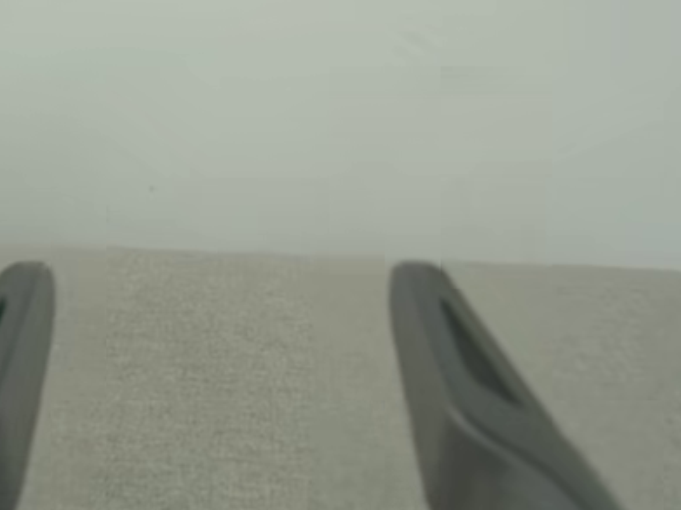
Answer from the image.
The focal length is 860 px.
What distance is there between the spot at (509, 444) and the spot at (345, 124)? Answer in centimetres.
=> Estimated: 56.3 cm.
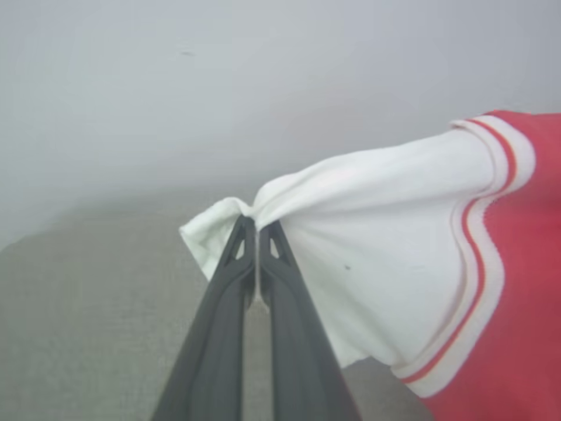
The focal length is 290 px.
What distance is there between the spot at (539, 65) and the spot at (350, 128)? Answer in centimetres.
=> Estimated: 27.6 cm.
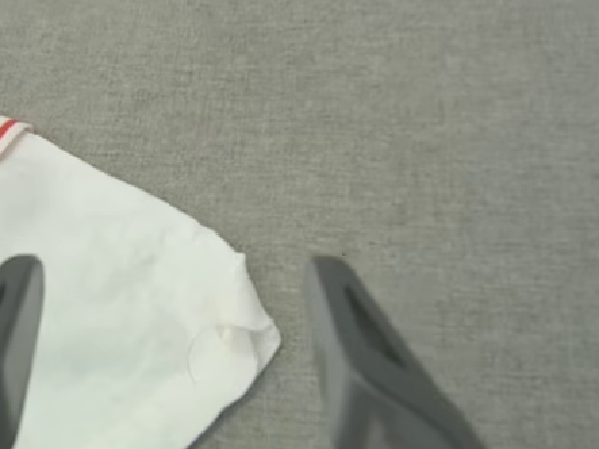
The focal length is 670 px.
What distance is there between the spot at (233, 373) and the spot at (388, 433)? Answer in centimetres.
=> Estimated: 9.8 cm.
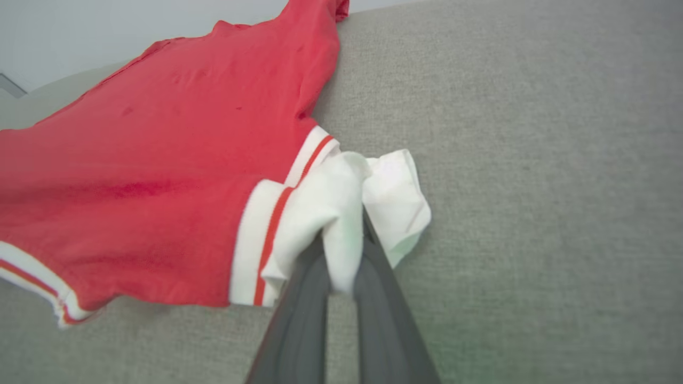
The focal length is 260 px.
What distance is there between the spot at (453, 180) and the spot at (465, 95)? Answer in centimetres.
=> Estimated: 7.0 cm.
